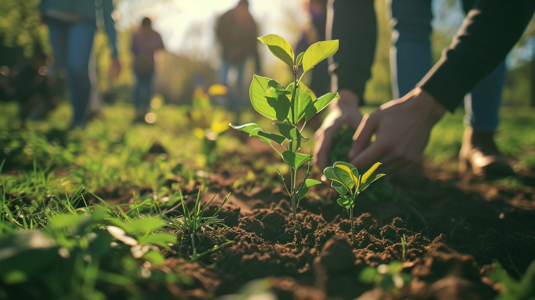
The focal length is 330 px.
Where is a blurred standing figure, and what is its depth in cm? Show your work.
Location: (144, 64)
Edge pixels: (141, 121), (147, 17)
Apparent span = √((147 - 141)² + (121 - 17)²) = 104 px
Actual span ≈ 156.8 cm
Depth = focal length · actual span / apparent span = 330 · 156.8 / 104 = 497.5 cm
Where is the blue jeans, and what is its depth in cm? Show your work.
Location: (73, 62)
Edge pixels: (68, 22), (83, 126)
Apparent span = √((83 - 68)² + (126 - 22)²) = 105 px
Actual span ≈ 97.4 cm
Depth = focal length · actual span / apparent span = 330 · 97.4 / 105 = 306.1 cm
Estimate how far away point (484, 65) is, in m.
1.328
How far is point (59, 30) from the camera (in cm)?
326.1
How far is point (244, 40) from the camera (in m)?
5.001
